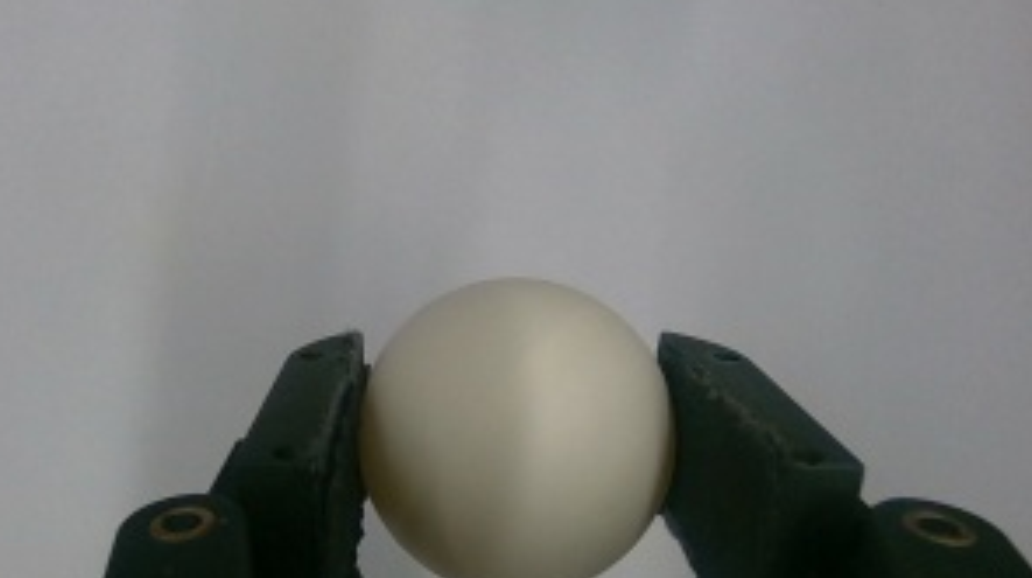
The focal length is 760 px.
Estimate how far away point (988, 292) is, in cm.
23.1
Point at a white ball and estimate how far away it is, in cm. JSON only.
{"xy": [512, 404], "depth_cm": 7.3}
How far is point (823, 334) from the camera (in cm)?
23.5
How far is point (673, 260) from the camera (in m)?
0.25
